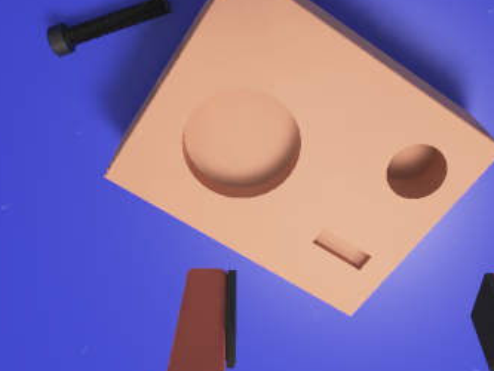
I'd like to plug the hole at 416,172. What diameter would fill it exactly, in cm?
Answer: Around 2.3 cm
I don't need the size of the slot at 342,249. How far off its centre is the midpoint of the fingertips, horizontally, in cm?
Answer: Around 6.3 cm
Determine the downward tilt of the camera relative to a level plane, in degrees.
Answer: Around 64 degrees
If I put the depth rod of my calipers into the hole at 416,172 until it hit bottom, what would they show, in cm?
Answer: Around 1.8 cm
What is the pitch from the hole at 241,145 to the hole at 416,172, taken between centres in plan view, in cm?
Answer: Around 6.9 cm
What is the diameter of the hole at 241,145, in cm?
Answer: Around 4.5 cm
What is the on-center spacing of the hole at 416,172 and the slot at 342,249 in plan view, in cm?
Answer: Around 4.4 cm
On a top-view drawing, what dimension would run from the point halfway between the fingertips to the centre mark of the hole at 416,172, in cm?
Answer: Around 5.1 cm
